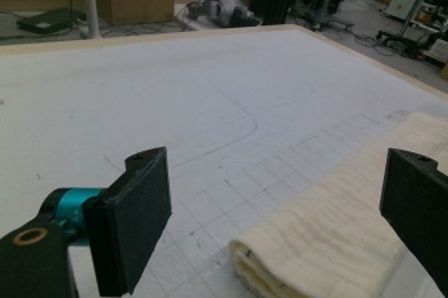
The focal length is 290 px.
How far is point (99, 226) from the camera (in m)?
0.064
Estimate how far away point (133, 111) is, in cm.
26.7
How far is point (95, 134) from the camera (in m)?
0.234
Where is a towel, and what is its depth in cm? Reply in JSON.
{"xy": [317, 258], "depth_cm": 16.0}
